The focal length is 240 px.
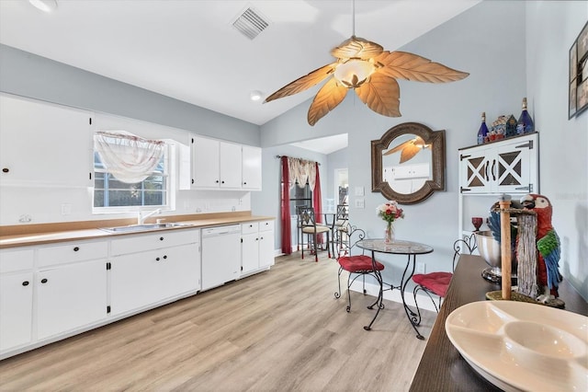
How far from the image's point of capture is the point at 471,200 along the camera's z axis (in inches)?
99.2

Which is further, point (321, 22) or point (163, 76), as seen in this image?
point (163, 76)

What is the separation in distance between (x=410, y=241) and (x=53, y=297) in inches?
139

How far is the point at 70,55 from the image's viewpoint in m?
2.41

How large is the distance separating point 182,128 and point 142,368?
2883 mm

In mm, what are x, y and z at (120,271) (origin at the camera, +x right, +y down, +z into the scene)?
(-1759, 770, 2467)

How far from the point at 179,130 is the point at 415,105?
3166 millimetres

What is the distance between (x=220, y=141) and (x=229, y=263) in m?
1.88

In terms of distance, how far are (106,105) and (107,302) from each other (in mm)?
2142

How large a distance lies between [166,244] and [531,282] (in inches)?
121

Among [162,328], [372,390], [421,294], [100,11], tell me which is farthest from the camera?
[421,294]

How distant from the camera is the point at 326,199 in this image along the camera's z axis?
23.3 feet

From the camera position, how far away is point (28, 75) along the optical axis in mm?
2307

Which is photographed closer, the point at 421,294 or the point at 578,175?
the point at 578,175

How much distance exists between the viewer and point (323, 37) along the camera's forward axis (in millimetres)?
2645

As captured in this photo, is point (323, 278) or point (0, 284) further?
point (323, 278)

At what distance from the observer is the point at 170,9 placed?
2.10 m

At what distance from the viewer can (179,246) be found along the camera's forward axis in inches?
117

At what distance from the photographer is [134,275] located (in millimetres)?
2568

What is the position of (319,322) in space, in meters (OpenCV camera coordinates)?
(0.26, 1.30, 2.50)

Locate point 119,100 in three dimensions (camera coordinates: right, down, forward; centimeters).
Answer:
(-208, -113, 290)

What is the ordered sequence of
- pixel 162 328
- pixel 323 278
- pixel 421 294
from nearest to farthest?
pixel 162 328
pixel 421 294
pixel 323 278

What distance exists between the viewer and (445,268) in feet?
8.80
